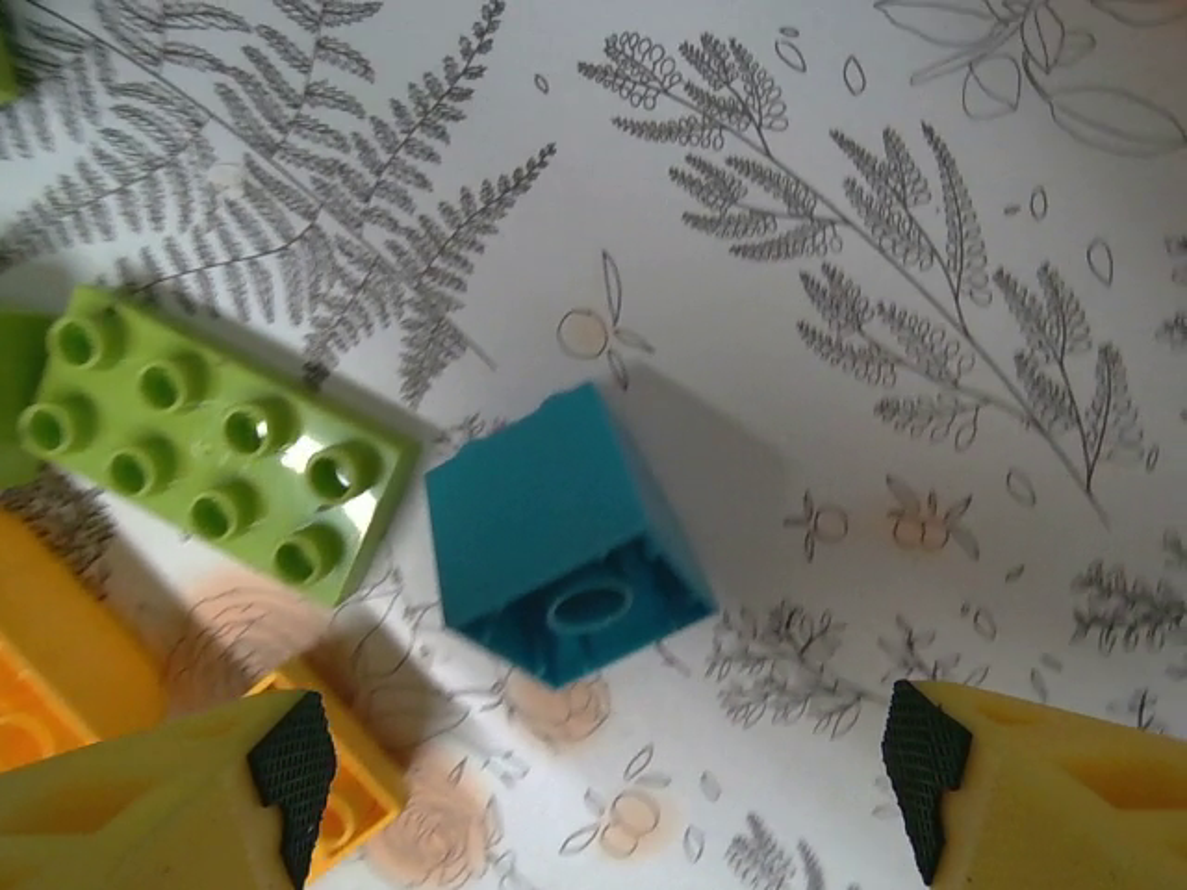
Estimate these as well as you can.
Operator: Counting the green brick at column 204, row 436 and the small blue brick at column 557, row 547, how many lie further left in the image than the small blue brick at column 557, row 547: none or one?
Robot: One
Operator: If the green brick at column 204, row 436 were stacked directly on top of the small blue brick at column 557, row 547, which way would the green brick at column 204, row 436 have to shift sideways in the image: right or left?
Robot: Right
